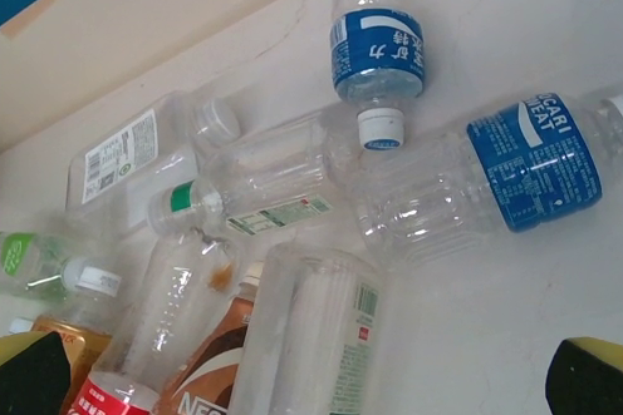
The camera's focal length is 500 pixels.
In the unaltered camera image, is the blue-labelled bottle at (376, 36) to the left or right of the gripper? right
If the image were cropped to keep only x < width / 2, would the red Coca-Cola bottle at (190, 285) be cut out? no
If this photo were turned upside down, would the red Coca-Cola bottle at (190, 285) show up to the right or left of the blue-labelled bottle at (376, 36)? right
